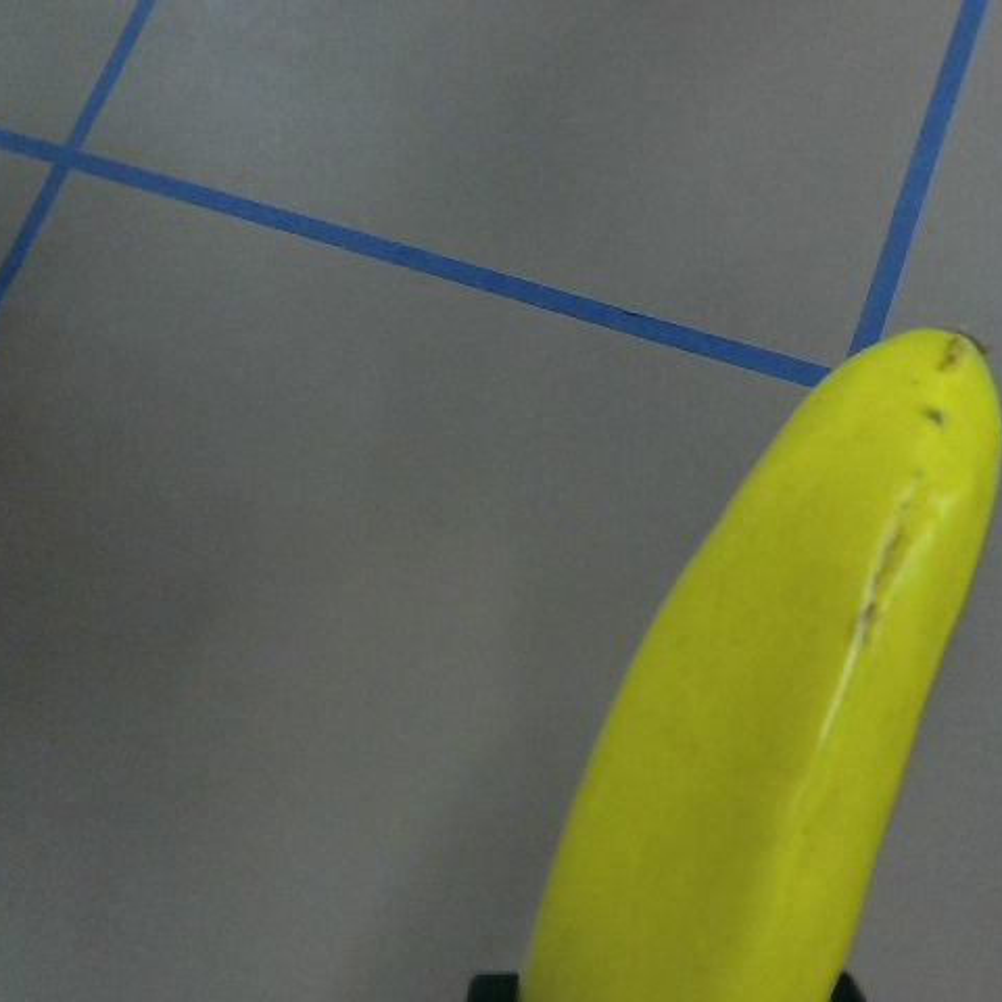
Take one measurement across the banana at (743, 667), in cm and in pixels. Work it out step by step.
Physical size: about 4.2 cm
Opposite edges: (648, 636), (915, 725)
Size in pixels = sqrt((915 - 648)^2 + (725 - 636)^2) = 281 px
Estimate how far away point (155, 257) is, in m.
0.464
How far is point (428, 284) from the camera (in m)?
0.432
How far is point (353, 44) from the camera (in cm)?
47.1
